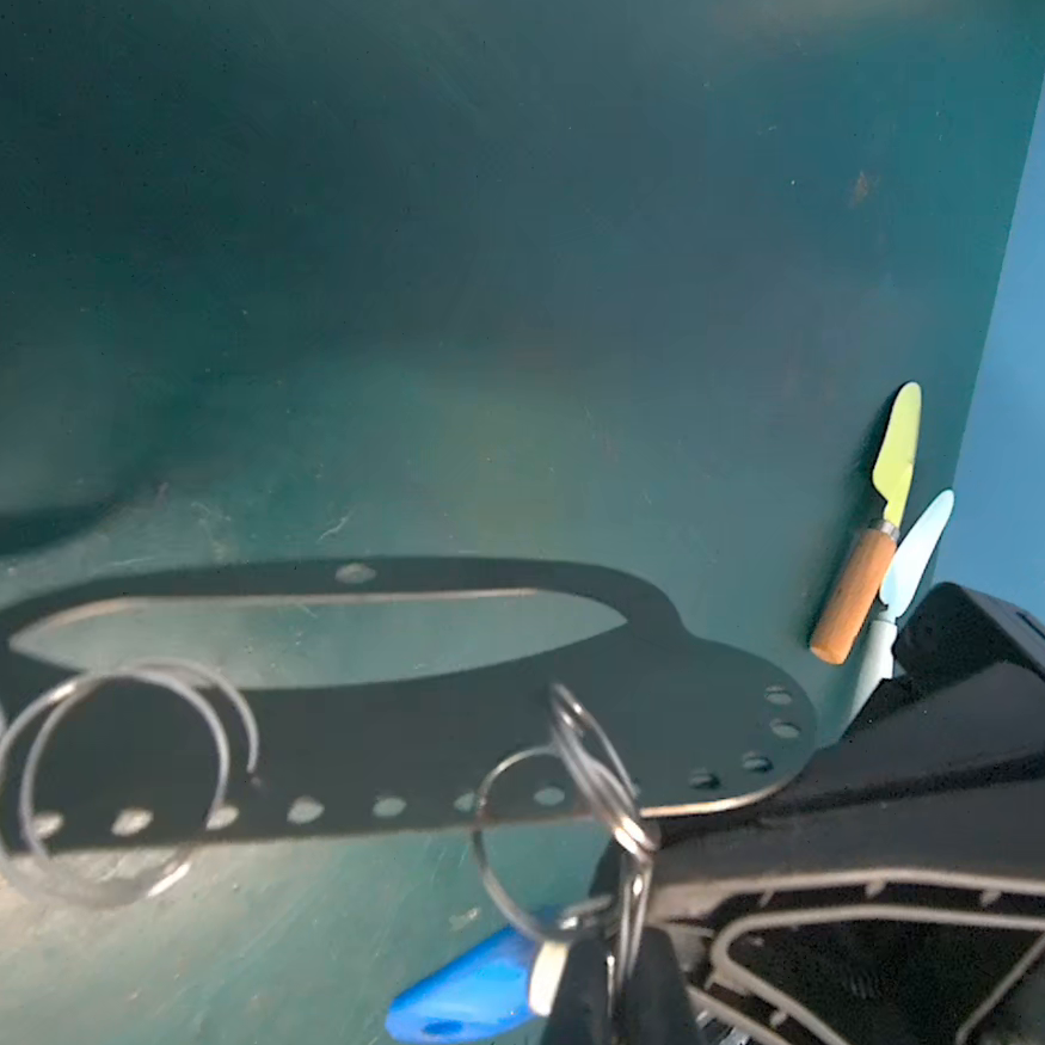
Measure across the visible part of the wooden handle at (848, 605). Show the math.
True size ≈ 8.2 cm
Edge pixels: (824, 661), (883, 528)
Size in pixels = √((883 - 824)² + (661 - 528)²) = 145 px
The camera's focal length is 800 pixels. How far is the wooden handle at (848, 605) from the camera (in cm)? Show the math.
Depth = focal length × true size / size in pixels = 800 × 8.2 / 145 = 45.2 cm
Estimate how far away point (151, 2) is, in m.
0.151
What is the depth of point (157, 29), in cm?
15.3
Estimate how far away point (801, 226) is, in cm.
36.4
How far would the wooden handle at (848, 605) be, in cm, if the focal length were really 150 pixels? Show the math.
Depth = focal length × true size / size in pixels = 150 × 8.2 / 145 = 8.5 cm
